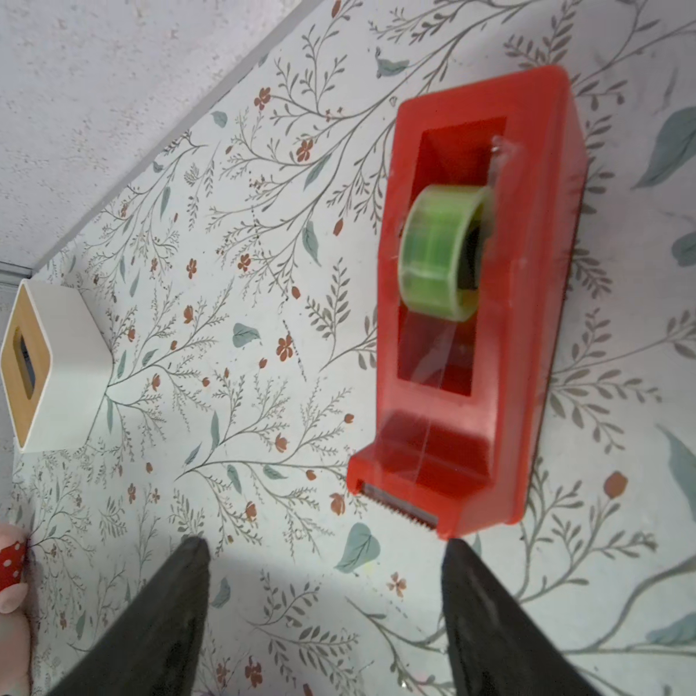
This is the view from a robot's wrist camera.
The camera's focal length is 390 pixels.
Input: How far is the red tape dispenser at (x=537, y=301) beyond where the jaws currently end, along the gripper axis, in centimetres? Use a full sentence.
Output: To be level with the red tape dispenser at (x=537, y=301), the gripper must still advance 6 cm.
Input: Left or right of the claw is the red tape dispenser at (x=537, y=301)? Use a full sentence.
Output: For alignment with the red tape dispenser at (x=537, y=301), the direction of travel is right.
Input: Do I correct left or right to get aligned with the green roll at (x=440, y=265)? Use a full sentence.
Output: To center on the green roll at (x=440, y=265), the arm must translate right.
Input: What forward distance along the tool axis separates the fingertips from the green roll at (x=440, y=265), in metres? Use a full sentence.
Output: In the gripper's forward direction, the gap from the tips to the green roll at (x=440, y=265) measures 0.06 m.
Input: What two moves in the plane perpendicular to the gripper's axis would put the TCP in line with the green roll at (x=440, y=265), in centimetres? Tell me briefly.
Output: Go 4 cm to the right and 5 cm up.
